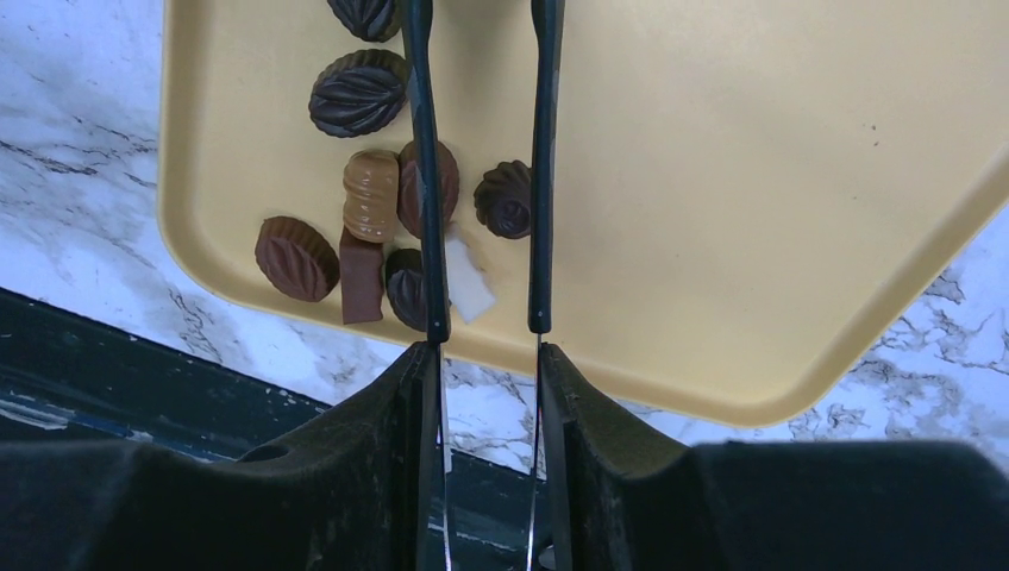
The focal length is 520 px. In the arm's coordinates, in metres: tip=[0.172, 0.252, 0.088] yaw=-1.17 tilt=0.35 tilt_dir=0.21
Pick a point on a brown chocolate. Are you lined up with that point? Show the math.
Brown chocolate: pixel (369, 173)
Going straight down, the gripper lands at: (482, 244)
Error right in the image ≈ -0.037 m
Error up in the image ≈ 0.038 m
Image right, in the arm's axes = (cos(yaw), sin(yaw)) = (cos(-1.17), sin(-1.17)) = (0.390, -0.921)
Image up, in the arm's axes = (-sin(yaw), cos(yaw)) = (0.921, 0.390)
Move = error right · image right + error up · image up = -0.037 · (0.390, -0.921) + 0.038 · (0.921, 0.390) = (0.021, 0.049) m
Goal = tip + move = (0.172, 0.252) + (0.021, 0.049) = (0.193, 0.301) m
Distance to move = √(0.021² + 0.049²) = 0.053 m
Lined up (within 0.02 m)? 0.053 ≥ 0.02, so no
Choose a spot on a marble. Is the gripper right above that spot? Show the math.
Marble: pixel (86, 261)
Going straight down, the gripper lands at: (482, 244)
Error right in the image ≈ -0.161 m
Error up in the image ≈ -0.001 m
Image right, in the arm's axes = (cos(yaw), sin(yaw)) = (cos(-1.17), sin(-1.17)) = (0.390, -0.921)
Image up, in the arm's axes = (-sin(yaw), cos(yaw)) = (0.921, 0.390)
Move = error right · image right + error up · image up = -0.161 · (0.390, -0.921) + (-0.001) · (0.921, 0.390) = (-0.064, 0.148) m
Goal = tip + move = (0.172, 0.252) + (-0.064, 0.148) = (0.108, 0.400) m
Distance to move = √((-0.064)² + 0.148²) = 0.161 m
Lined up (within 0.02 m)? 0.161 ≥ 0.02, so no
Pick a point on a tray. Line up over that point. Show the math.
Tray: pixel (783, 159)
Going straight down, the gripper lands at: (482, 244)
Error right in the image ≈ 0.119 m
Error up in the image ≈ 0.032 m
Image right, in the arm's axes = (cos(yaw), sin(yaw)) = (cos(-1.17), sin(-1.17)) = (0.390, -0.921)
Image up, in the arm's axes = (-sin(yaw), cos(yaw)) = (0.921, 0.390)
Move = error right · image right + error up · image up = 0.119 · (0.390, -0.921) + 0.032 · (0.921, 0.390) = (0.076, -0.097) m
Goal = tip + move = (0.172, 0.252) + (0.076, -0.097) = (0.248, 0.155) m
Distance to move = √(0.076² + (-0.097)²) = 0.123 m
Lined up already (within 0.02 m)? 0.123 ≥ 0.02, so no
